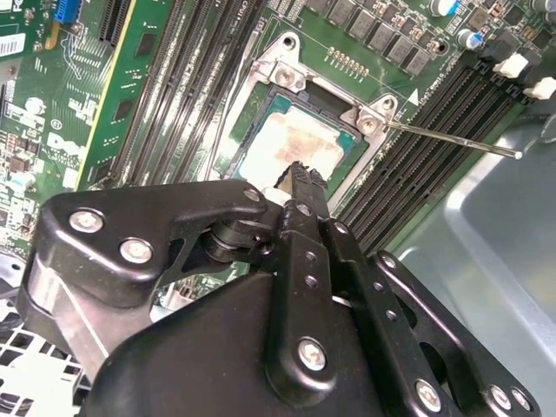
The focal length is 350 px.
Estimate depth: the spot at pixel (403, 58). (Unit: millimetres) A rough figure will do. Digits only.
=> 153
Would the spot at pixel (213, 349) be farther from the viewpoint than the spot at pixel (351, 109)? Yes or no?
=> No
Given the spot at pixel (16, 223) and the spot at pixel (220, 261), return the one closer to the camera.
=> spot at pixel (220, 261)
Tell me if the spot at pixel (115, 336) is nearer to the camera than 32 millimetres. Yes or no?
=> No
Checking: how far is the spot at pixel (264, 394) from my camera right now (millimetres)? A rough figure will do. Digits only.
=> 57
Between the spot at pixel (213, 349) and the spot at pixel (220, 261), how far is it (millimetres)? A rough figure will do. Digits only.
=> 49
